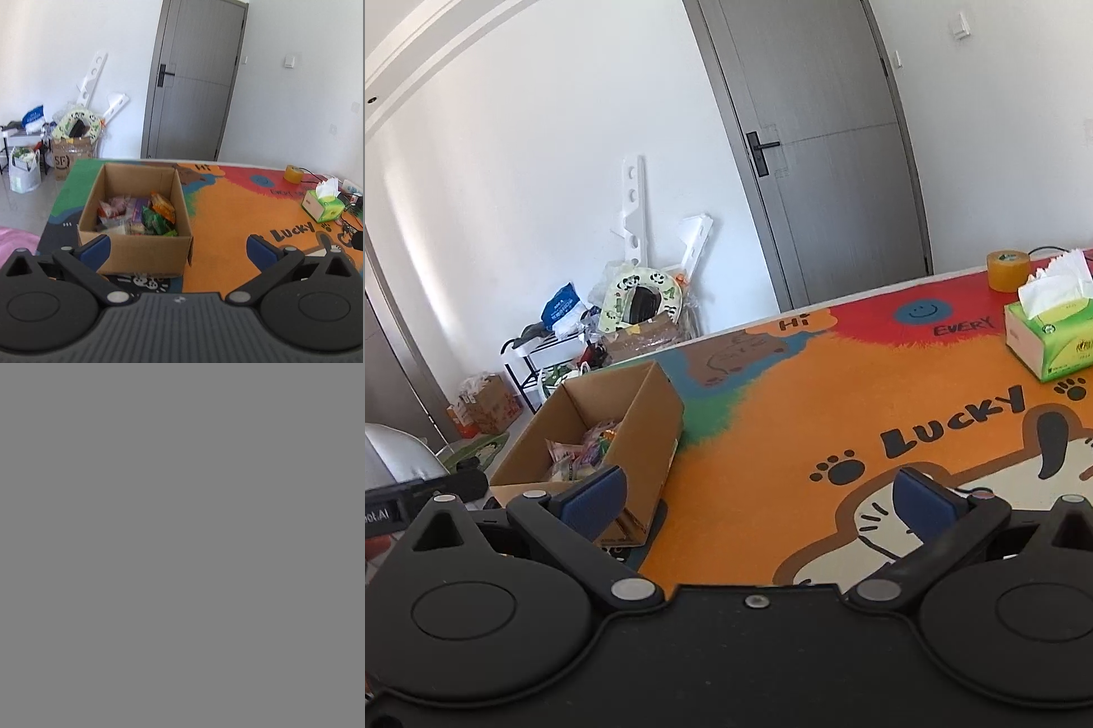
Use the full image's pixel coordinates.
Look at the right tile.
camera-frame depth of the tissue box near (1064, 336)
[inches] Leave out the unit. 13.1
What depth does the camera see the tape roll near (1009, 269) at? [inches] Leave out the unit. 21.3
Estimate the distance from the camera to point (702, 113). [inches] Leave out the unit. 68.3
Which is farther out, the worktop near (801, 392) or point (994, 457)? worktop near (801, 392)
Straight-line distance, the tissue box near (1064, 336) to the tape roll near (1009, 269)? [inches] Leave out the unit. 10.1
